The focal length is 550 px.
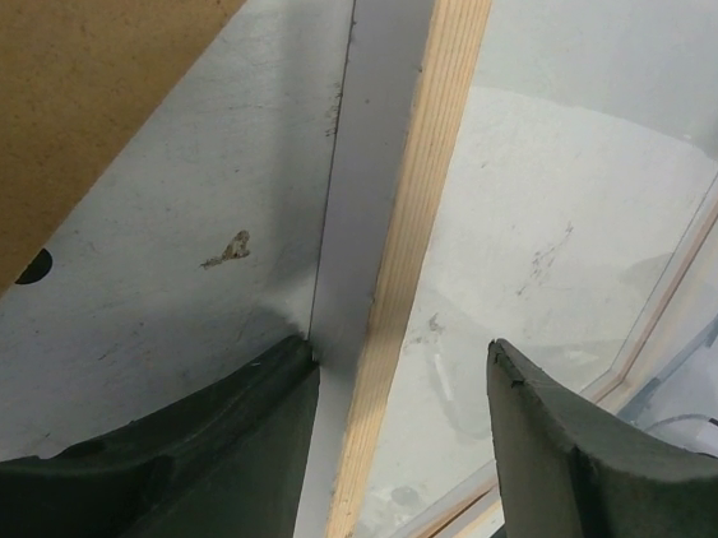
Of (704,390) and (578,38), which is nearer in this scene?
(578,38)

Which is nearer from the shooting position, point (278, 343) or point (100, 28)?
point (100, 28)

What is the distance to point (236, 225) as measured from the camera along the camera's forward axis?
11.7cm

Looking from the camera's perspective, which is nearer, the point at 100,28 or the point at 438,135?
the point at 100,28

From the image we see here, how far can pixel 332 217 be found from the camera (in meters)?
0.129

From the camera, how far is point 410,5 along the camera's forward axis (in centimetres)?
9.7

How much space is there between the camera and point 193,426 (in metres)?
0.086

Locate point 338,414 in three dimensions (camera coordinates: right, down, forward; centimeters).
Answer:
(-0.5, 4.0, 15.3)

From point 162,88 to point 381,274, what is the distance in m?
0.058

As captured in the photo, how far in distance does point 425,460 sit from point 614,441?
0.636 ft

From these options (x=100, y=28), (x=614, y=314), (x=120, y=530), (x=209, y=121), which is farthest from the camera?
(x=614, y=314)

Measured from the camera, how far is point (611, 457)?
0.217 feet

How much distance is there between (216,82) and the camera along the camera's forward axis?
0.319ft

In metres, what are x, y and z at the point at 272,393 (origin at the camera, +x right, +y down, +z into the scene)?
(-0.017, 0.025, 0.111)

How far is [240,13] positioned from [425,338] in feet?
0.431

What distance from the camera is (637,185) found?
0.825 ft

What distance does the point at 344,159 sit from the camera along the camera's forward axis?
12.0 centimetres

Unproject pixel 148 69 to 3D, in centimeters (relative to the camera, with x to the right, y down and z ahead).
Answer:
(-3.1, -3.0, 8.6)

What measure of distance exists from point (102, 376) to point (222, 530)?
4.8 cm

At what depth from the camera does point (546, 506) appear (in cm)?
7.4

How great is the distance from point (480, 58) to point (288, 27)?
0.056 meters

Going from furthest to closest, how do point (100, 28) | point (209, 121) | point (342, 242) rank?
point (342, 242), point (209, 121), point (100, 28)
